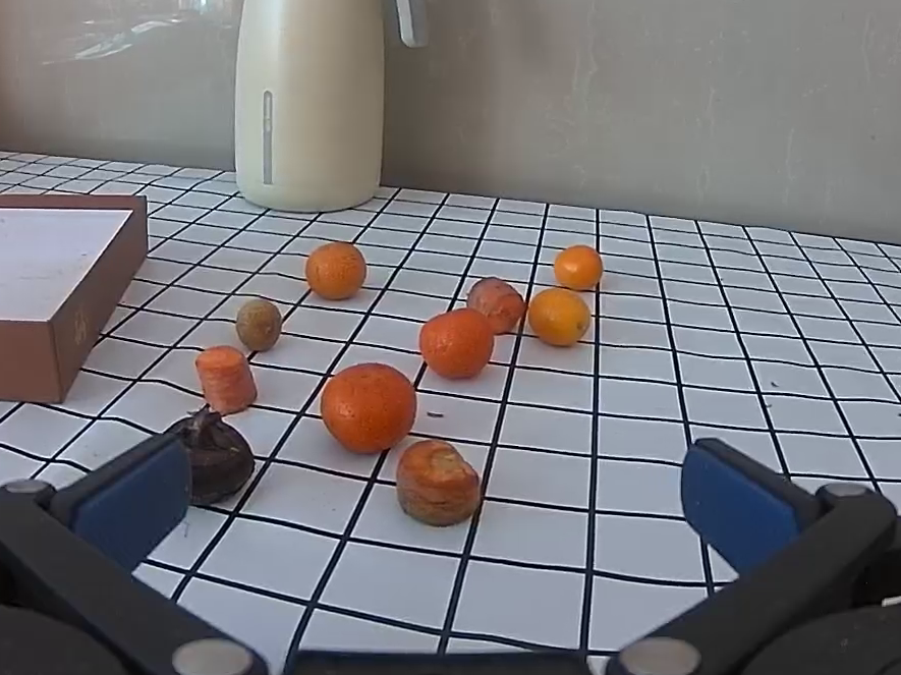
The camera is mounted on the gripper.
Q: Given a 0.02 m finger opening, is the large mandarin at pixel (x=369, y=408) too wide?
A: yep
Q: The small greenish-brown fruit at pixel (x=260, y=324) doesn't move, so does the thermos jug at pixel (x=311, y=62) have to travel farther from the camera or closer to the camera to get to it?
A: closer
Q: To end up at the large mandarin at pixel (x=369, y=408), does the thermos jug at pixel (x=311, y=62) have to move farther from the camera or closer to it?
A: closer
